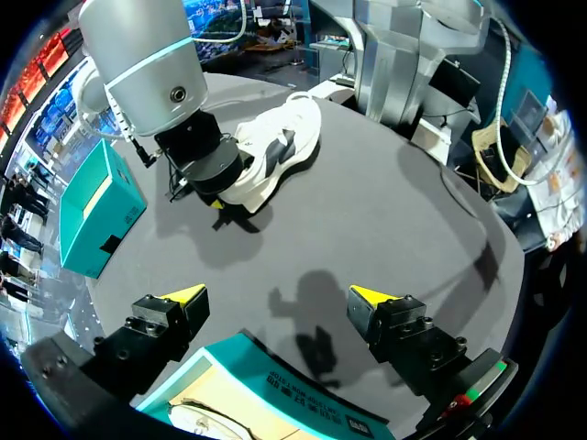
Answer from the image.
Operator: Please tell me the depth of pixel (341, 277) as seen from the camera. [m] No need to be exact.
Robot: About 0.32 m
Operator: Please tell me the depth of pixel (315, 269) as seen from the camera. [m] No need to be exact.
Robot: About 0.33 m
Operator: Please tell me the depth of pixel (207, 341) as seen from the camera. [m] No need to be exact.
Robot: About 0.29 m
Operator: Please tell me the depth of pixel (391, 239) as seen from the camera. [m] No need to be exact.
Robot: About 0.34 m
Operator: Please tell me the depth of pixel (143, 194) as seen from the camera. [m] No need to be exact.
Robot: About 0.45 m
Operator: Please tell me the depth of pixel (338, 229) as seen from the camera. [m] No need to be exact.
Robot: About 0.36 m
